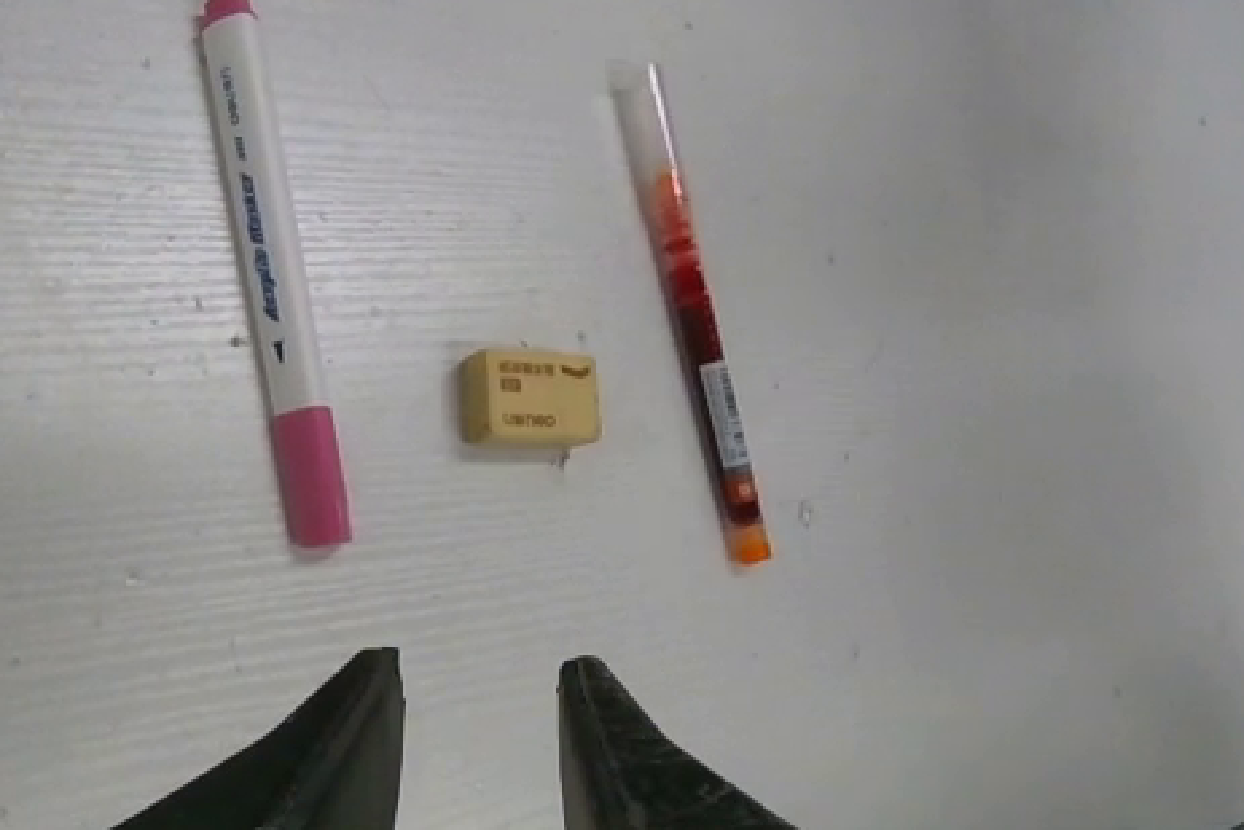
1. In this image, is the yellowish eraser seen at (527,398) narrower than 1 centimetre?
no
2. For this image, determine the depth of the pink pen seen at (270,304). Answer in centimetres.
roughly 23 centimetres
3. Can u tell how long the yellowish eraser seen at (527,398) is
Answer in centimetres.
roughly 4 centimetres
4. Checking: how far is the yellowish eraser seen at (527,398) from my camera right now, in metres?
roughly 0.25 metres
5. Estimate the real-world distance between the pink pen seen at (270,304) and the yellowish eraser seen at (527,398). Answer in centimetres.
roughly 6 centimetres
